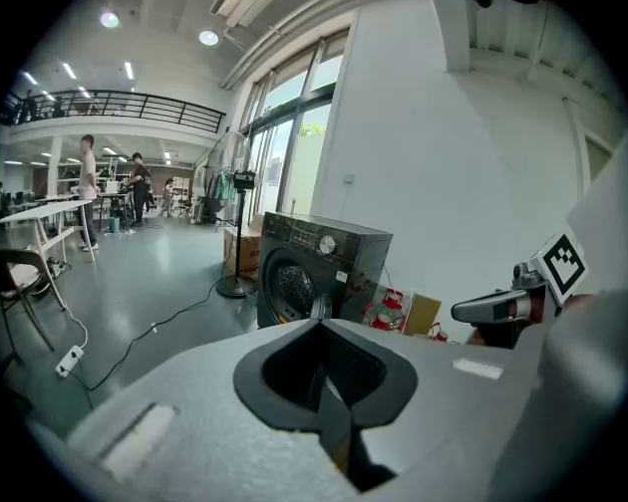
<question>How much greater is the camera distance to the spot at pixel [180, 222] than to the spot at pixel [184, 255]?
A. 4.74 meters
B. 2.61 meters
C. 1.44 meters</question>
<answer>C</answer>
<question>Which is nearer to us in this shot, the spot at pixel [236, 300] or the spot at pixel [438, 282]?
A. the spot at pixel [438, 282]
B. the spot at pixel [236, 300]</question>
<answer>A</answer>
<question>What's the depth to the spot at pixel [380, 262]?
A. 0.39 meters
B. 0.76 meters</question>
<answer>B</answer>
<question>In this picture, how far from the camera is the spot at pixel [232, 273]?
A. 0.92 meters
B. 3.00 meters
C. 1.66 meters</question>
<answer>C</answer>
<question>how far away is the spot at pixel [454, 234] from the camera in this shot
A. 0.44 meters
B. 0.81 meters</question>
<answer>B</answer>
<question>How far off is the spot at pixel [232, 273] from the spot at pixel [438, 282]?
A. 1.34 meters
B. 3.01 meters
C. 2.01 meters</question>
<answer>C</answer>
